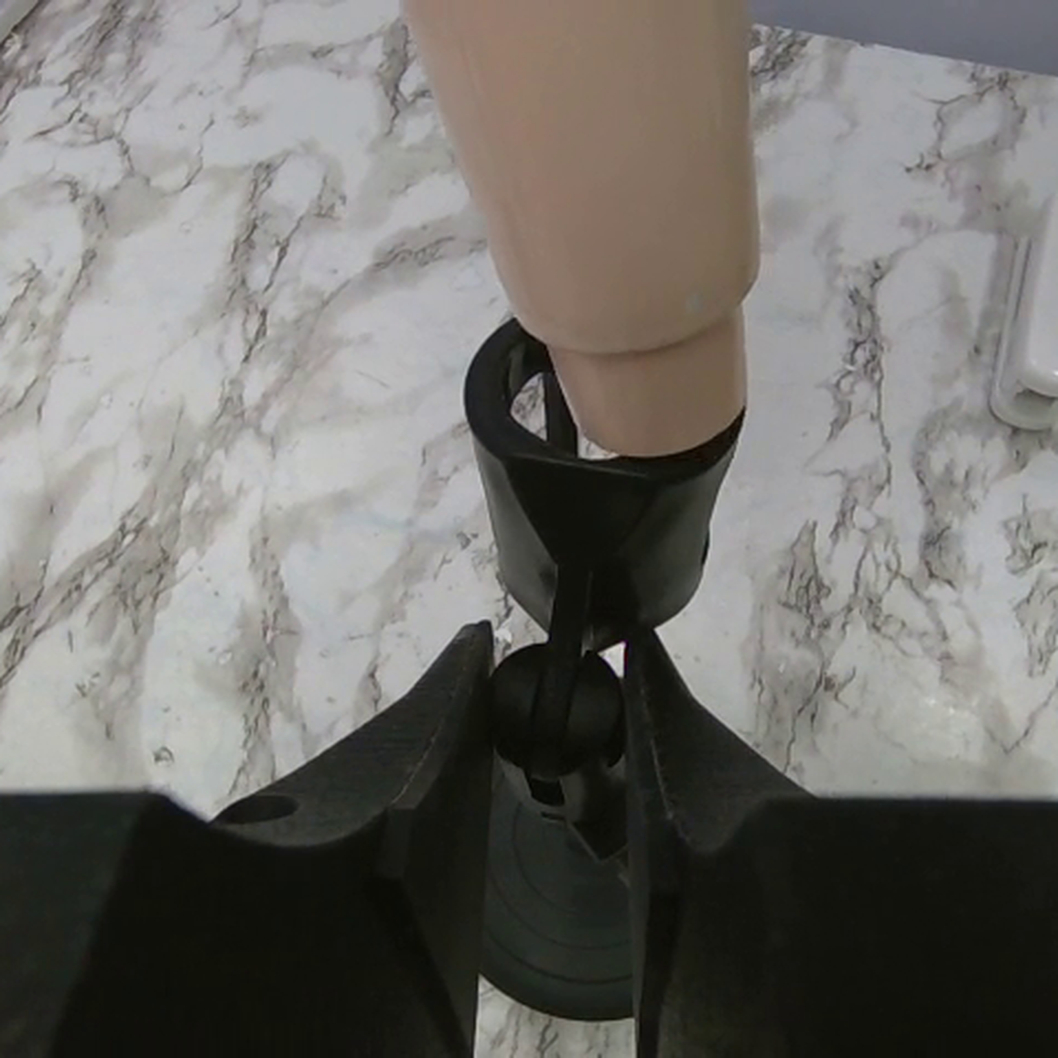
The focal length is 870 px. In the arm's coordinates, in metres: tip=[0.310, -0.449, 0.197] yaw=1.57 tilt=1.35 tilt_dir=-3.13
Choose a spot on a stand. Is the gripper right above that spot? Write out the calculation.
Stand: at (547, 717)
Spot straight below the gripper: (561, 649)
Gap right in the picture ≈ -0.001 m
Gap up in the picture ≈ -0.016 m
Picture right, in the arm's axes = (cos(yaw), sin(yaw)) = (cos(1.57), sin(1.57)) = (0.001, 1.000)
Picture up, in the arm's axes = (-sin(yaw), cos(yaw)) = (-1.000, 0.001)
Move = gap right × picture right + gap up × picture up = -0.001 × (0.001, 1.000) + (-0.016) × (-1.000, 0.001) = (0.016, -0.001) m
New position = tip + move = (0.310, -0.449) + (0.016, -0.001) = (0.326, -0.450) m
Distance to move = √(0.016² + (-0.001)²) = 0.016 m
Lined up (within 0.02 m)? 0.016 < 0.02, so yes
